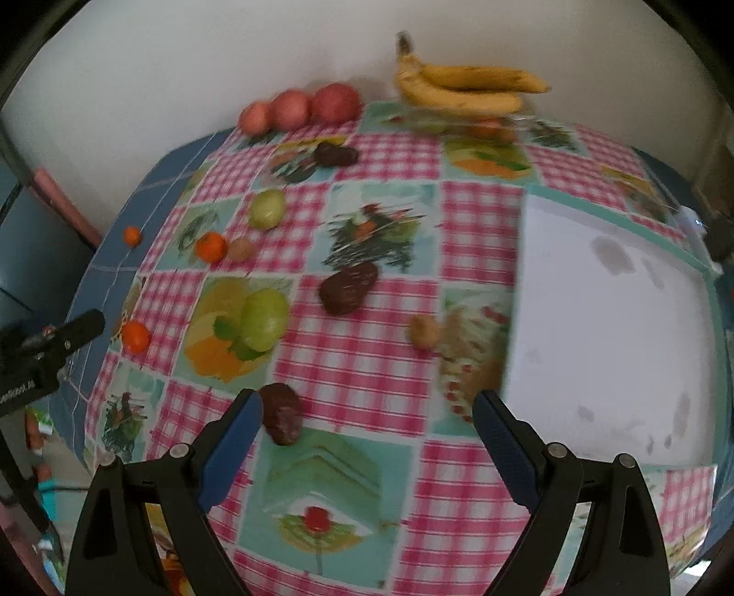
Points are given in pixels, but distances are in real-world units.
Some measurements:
| distance from pixel (332, 199) to pixel (334, 210) | 1.9 cm |
| depth of pixel (255, 275) | 26.5 cm |
| viewer distance to pixel (547, 333) | 18.8 cm |
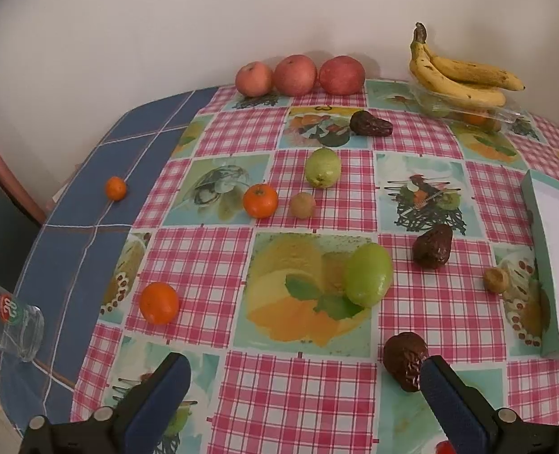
| distance from pixel (101, 381) to pixel (167, 223) | 19.4 cm |
| depth of pixel (356, 67) | 39.7 cm |
| viewer distance to pixel (167, 223) | 31.4 cm |
